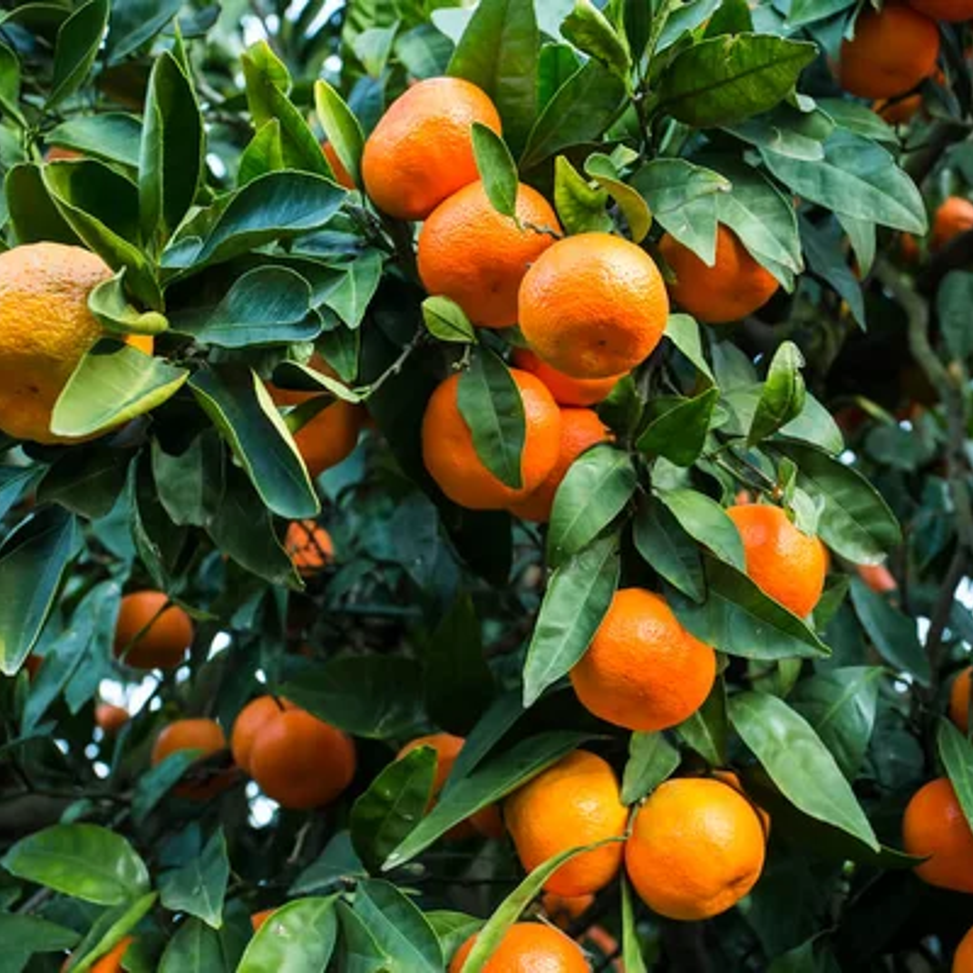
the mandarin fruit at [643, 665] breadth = 0.054 m
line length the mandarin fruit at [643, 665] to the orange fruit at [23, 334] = 0.267 m
